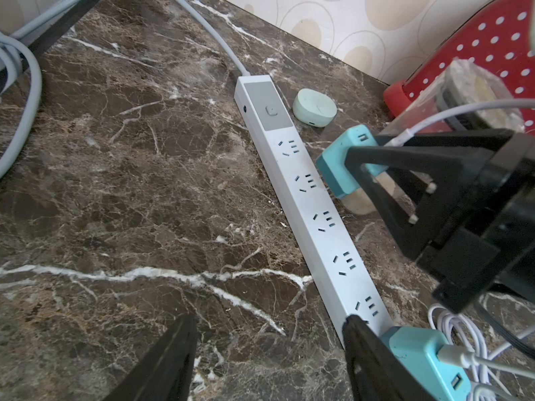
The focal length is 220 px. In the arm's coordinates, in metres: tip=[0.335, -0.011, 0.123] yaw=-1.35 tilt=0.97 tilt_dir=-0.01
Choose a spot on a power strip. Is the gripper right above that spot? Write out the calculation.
Power strip: at (342, 280)
Going straight down, the gripper lands at: (226, 322)
Gap right in the image: about 0.101 m
Gap up in the image: about 0.033 m
Image right, in the arm's axes = (cos(yaw), sin(yaw)) = (cos(-1.35), sin(-1.35)) = (0.219, -0.976)
Image up, in the arm's axes = (-sin(yaw), cos(yaw)) = (0.976, 0.219)
Move = gap right * image right + gap up * image up = 0.101 * (0.219, -0.976) + 0.033 * (0.976, 0.219) = (0.054, -0.091) m
Goal = tip + move = (0.335, -0.011) + (0.054, -0.091) = (0.389, -0.102) m
Length of the move = sqrt(0.054^2 + (-0.091)^2) = 0.106 m
Lined up (within 0.02 m)? 0.106 >= 0.02, so no
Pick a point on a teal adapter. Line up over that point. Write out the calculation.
Teal adapter: at (414, 344)
Going straight down, the gripper lands at: (226, 322)
Gap right in the image: about 0.131 m
Gap up in the image: about -0.014 m
Image right, in the arm's axes = (cos(yaw), sin(yaw)) = (cos(-1.35), sin(-1.35)) = (0.219, -0.976)
Image up, in the arm's axes = (-sin(yaw), cos(yaw)) = (0.976, 0.219)
Move = gap right * image right + gap up * image up = 0.131 * (0.219, -0.976) + (-0.014) * (0.976, 0.219) = (0.015, -0.131) m
Goal = tip + move = (0.335, -0.011) + (0.015, -0.131) = (0.350, -0.142) m
Length of the move = sqrt(0.015^2 + (-0.131)^2) = 0.132 m
Lined up before moving (within 0.02 m)? 0.132 >= 0.02, so no
